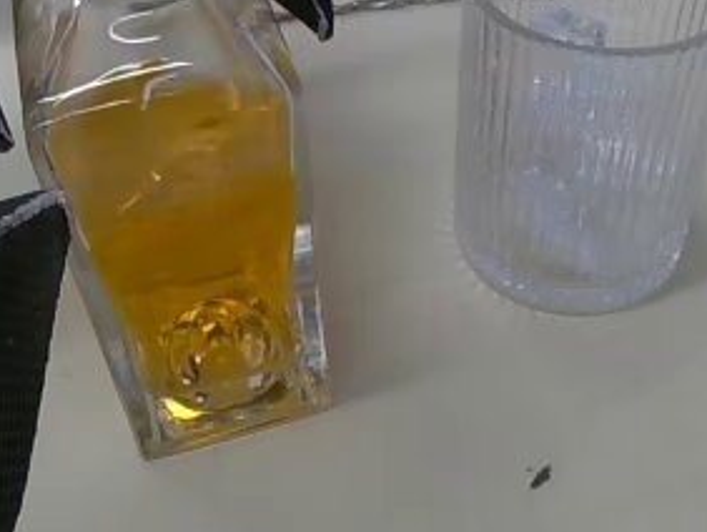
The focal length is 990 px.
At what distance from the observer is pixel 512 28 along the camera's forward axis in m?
0.219

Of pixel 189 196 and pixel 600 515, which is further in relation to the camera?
pixel 600 515

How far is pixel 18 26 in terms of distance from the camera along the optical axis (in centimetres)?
19.7

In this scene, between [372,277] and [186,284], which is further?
[372,277]

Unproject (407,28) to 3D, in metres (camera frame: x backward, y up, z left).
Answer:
(-0.365, 0.090, -0.020)

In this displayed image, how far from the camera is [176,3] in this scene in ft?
0.610

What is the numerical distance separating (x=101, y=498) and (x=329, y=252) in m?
0.098

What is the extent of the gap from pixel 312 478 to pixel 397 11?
19.4 centimetres

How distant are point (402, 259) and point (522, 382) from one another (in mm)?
53

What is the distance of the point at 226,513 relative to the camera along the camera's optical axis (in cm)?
24.9

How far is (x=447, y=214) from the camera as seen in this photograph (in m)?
0.310

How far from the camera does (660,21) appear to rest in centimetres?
25.2

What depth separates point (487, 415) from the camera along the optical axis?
0.265 meters

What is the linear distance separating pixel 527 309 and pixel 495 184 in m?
0.046

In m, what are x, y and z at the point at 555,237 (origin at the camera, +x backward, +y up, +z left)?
(-0.260, 0.008, -0.052)

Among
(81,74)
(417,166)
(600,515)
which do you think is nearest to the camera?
(81,74)

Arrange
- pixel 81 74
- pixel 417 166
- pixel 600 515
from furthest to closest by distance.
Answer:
pixel 417 166 → pixel 600 515 → pixel 81 74

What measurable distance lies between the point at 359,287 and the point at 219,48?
122 mm

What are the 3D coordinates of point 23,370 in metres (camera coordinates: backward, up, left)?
(-0.088, -0.009, 0.030)

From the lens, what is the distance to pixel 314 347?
0.248 meters

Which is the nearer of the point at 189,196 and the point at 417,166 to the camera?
the point at 189,196

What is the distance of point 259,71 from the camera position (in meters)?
0.186

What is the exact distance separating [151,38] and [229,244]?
0.049m
